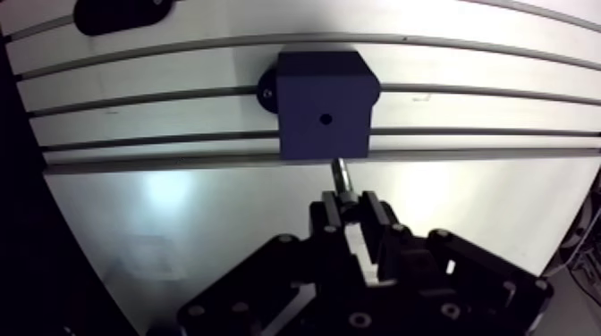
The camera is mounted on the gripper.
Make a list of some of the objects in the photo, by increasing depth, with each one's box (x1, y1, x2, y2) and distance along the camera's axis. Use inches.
black plastic part: [276, 48, 381, 160], 10.1 in
black plastic part: [256, 66, 278, 114], 12.4 in

